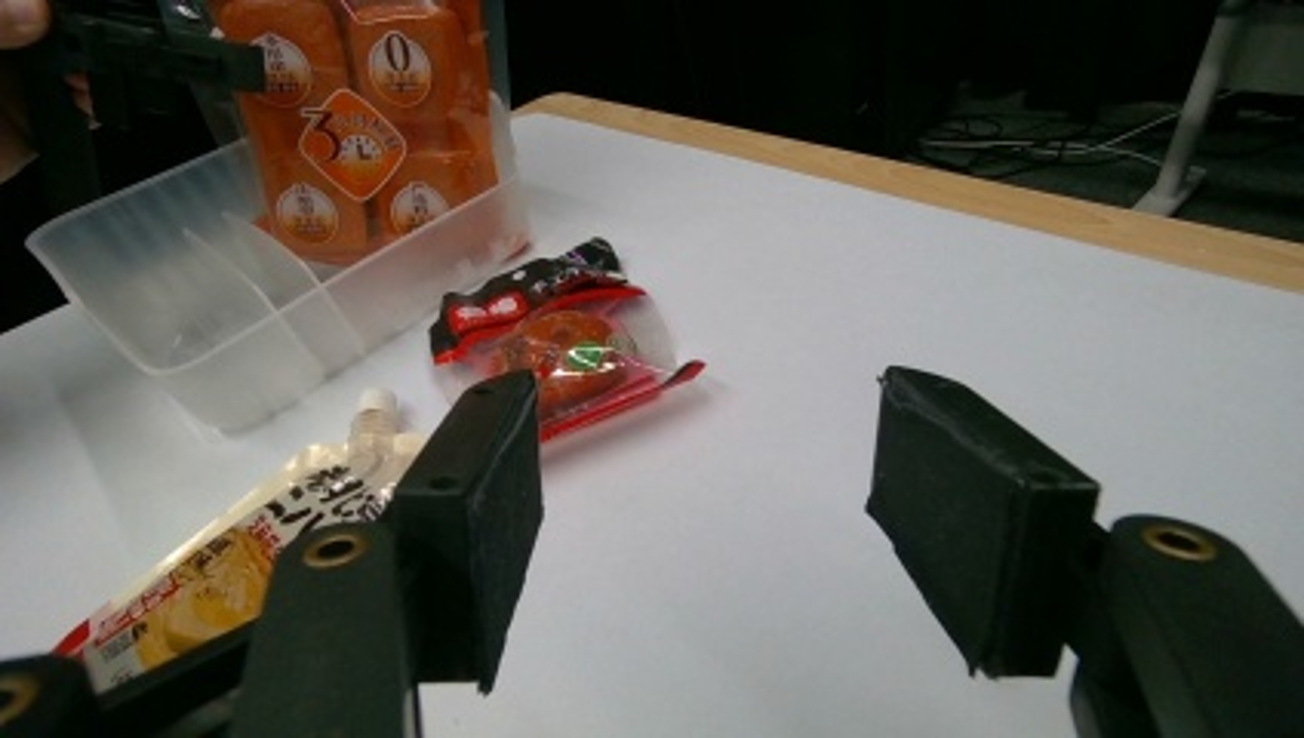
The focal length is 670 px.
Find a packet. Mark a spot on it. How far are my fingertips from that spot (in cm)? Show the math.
Where the fingertips would meet: at (704, 408), depth ~ 11.2 cm
Packet: at (558, 318), depth ~ 33.1 cm
Forward = object depth - fingertip depth = 33.1 - 11.2 = 21.9 cm
Right of the fingertips ~ -5.5 cm
Down from the fingertips ~ -3.2 cm
Straight-line distance = sqrt(forward**2 + right**2 + down**2) = sqrt(21.9**2 + (-5.5)**2 + (-3.2)**2) = 22.8 cm
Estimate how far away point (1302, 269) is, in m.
0.32
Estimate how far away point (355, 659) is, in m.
0.05
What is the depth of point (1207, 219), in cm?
139.5
